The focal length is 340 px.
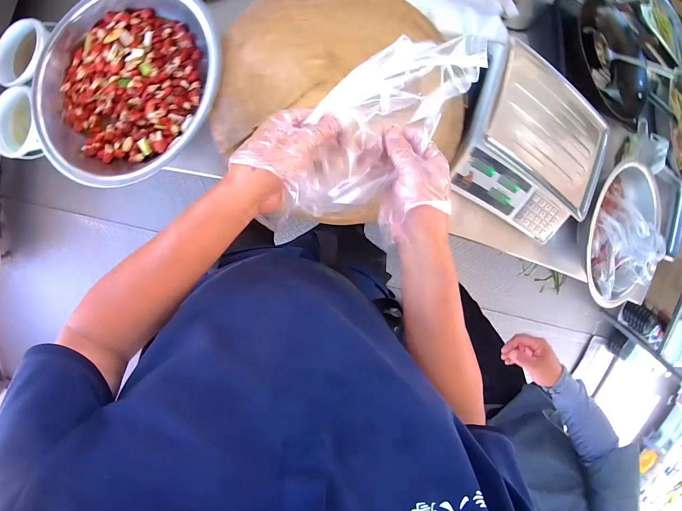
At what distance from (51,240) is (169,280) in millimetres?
1645

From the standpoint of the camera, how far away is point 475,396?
13.70 inches

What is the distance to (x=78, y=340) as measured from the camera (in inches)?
9.93

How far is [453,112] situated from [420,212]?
27.9 centimetres

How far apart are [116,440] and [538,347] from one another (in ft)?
2.154

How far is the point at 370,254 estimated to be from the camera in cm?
62.0

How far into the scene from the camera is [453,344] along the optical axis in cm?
34.2

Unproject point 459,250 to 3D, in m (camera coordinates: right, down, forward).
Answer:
(0.548, -0.024, 1.496)

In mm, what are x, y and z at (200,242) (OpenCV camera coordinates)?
(-132, -13, 302)

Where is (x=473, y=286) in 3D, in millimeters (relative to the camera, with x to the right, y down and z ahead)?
(660, 148, 1580)

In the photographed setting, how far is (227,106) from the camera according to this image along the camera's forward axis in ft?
1.513

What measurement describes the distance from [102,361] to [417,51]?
1.369 feet

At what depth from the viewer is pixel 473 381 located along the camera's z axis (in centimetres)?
35.2

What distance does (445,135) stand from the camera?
50.0 cm

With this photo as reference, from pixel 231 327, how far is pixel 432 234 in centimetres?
21.0

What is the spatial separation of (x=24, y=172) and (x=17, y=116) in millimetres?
469

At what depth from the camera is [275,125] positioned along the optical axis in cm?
30.5

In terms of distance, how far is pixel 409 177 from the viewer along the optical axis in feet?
1.063
